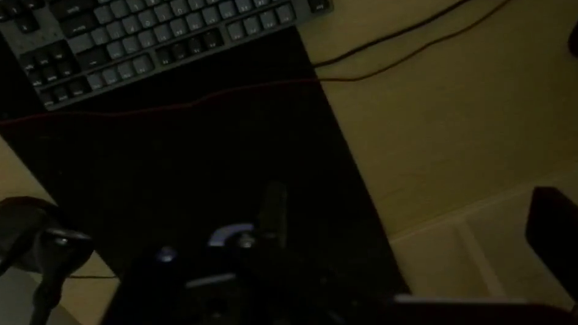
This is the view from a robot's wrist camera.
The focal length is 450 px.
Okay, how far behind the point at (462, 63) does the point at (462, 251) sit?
About 127 mm
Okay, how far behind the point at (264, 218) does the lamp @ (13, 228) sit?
About 513 mm
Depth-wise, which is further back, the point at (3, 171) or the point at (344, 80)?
The point at (3, 171)
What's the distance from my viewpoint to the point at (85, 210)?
About 646 mm
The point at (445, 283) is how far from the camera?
About 681 mm
